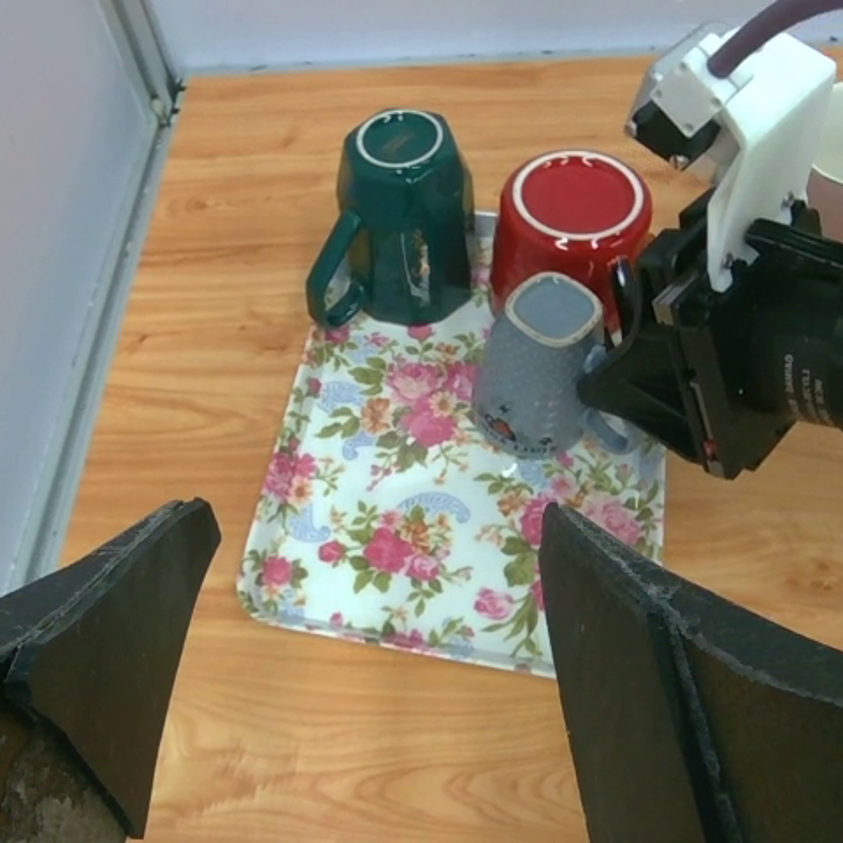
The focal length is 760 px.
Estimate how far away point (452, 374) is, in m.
0.463
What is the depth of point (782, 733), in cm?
6.2
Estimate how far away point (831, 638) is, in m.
0.371
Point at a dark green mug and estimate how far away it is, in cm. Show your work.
Pixel: (406, 211)
Opposite edges: (390, 109), (390, 322)
Size in pixels = 322 - 109 = 213 px
True size: about 12.5 cm
Depth = focal length * true size / size in pixels = 760 * 12.5 / 213 = 44.6 cm
